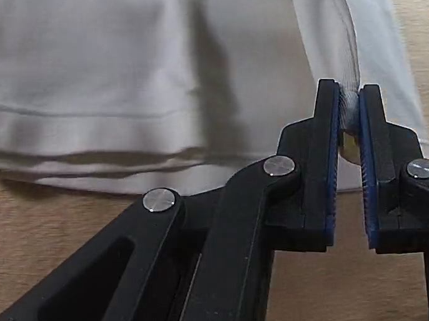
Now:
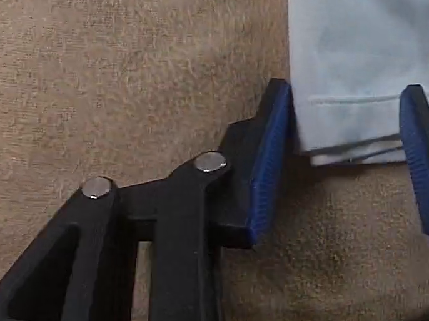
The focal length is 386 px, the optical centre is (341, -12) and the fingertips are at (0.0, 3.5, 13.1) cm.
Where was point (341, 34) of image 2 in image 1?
[17, 47]
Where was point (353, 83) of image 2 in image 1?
[18, 93]
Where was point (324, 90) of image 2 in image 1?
out of view
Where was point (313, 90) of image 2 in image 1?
out of view
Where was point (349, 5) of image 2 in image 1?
[39, 20]
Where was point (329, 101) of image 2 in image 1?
out of view
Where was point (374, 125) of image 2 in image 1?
[41, 141]
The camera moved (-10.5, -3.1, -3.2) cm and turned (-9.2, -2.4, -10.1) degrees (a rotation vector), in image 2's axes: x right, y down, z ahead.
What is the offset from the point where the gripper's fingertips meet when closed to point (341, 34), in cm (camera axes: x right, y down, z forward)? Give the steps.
In image 1: (17, 47)
Lens distortion: too large to triangulate
Estimated depth ≈ 13.5 cm
Right of the camera = (x - centre x) · depth / focal length = (341 - 341) · 13.5 / 386 = 0.0 cm
Down from the camera = (y - centre y) · depth / focal length = (34 - (-12)) · 13.5 / 386 = 1.6 cm
Offset = (right, down, depth) - fingertips = (0.0, 1.6, 13.5) - (0.0, 3.5, 13.1) = (0.0, -1.9, 0.4) cm
Between the fingers? maybe
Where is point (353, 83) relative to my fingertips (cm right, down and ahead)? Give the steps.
In image 1: (18, 93)
Lens distortion: too large to triangulate
Estimated depth ≈ 13.0 cm
Right of the camera = (x - centre x) · depth / focal length = (353 - 341) · 13.0 / 386 = 0.4 cm
Down from the camera = (y - centre y) · depth / focal length = (83 - (-12)) · 13.0 / 386 = 3.2 cm
Offset = (right, down, depth) - fingertips = (0.4, 3.2, 13.0) - (0.0, 3.5, 13.1) = (0.4, -0.3, -0.1) cm
Between the fingers? yes
